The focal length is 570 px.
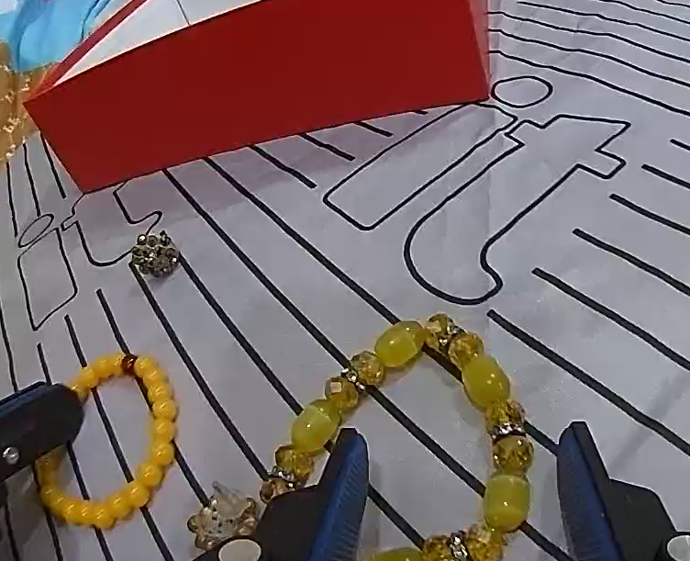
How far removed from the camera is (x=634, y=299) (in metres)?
0.135

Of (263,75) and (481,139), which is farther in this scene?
(263,75)

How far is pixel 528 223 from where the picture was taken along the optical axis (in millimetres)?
166

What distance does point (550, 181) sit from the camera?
0.575ft

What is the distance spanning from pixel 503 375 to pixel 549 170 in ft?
0.269

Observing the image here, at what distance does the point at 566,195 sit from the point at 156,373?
0.144 meters

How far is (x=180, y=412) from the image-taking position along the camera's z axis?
0.168m

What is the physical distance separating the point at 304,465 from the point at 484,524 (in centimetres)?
4.8

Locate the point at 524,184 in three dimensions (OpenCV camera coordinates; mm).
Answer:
(58, -32, 178)

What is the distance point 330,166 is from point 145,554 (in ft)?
0.501

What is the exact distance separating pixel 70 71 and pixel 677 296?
31.9 cm

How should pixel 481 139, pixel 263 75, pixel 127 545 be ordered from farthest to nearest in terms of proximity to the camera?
pixel 263 75 → pixel 481 139 → pixel 127 545

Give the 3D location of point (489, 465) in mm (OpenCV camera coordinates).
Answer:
(32, 43, 123)

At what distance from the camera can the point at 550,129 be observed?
0.633ft

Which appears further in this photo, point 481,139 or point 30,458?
point 481,139

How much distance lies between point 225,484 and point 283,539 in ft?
0.219

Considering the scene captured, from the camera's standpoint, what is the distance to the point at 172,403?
169 mm

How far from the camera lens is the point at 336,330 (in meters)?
0.166

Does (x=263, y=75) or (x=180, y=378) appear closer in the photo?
(x=180, y=378)

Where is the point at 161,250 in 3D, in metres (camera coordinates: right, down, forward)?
(-0.071, -0.012, 0.210)

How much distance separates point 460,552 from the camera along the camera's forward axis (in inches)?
4.27

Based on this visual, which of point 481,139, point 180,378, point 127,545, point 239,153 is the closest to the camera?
point 127,545

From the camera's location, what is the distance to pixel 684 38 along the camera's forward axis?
20.8cm
